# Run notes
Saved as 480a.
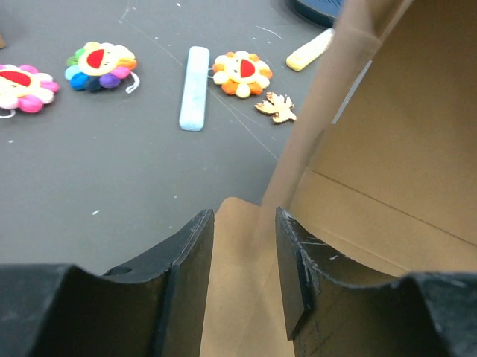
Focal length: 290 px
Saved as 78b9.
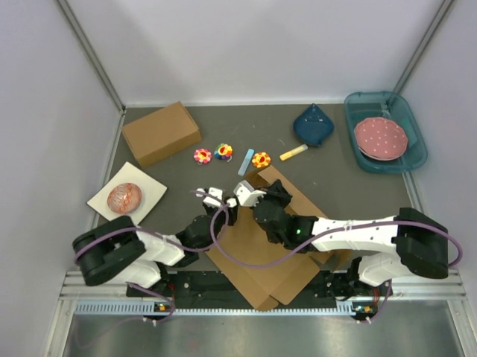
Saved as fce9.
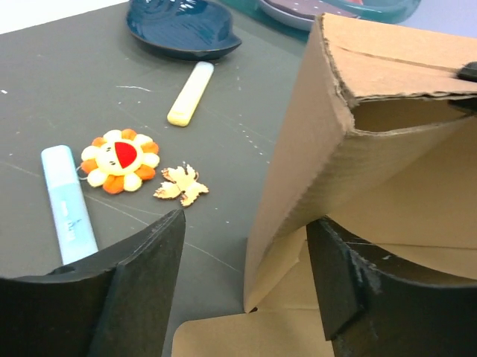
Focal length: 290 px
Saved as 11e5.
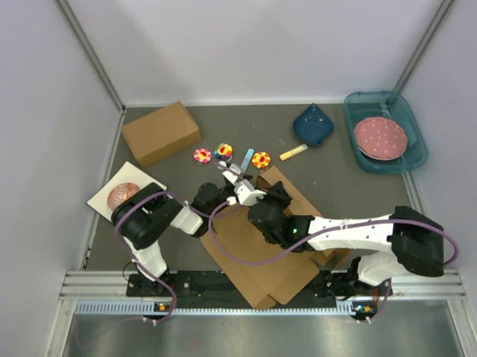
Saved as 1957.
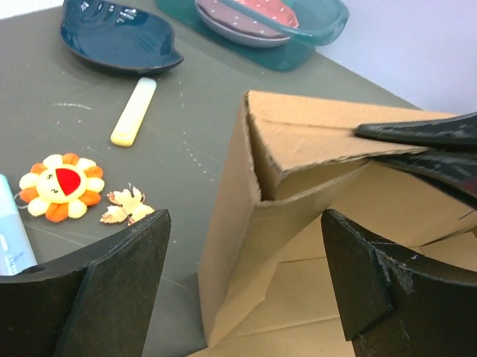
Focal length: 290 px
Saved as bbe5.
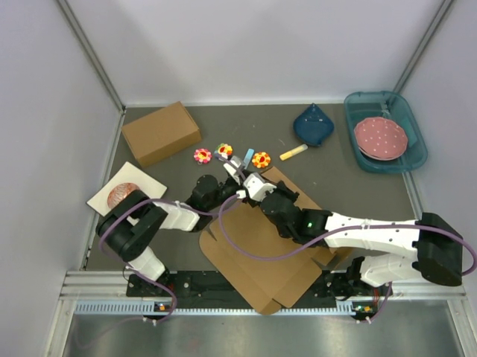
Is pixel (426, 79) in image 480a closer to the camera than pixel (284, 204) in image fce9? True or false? False.
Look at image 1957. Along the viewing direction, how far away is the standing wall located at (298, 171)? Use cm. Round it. 10 cm.
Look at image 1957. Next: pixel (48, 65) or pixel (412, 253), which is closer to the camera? Pixel (412, 253).
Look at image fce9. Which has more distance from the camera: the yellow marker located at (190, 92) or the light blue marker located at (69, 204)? The yellow marker.
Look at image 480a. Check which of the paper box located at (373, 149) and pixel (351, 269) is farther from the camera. The paper box located at (373, 149).
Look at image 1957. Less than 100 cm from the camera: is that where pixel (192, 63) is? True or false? True.
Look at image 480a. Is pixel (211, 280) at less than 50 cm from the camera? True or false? True.
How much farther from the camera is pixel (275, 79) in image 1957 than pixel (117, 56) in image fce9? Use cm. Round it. 10 cm.
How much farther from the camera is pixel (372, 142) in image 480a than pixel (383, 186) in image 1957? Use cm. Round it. 7 cm.
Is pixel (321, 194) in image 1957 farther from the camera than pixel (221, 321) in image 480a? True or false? False.
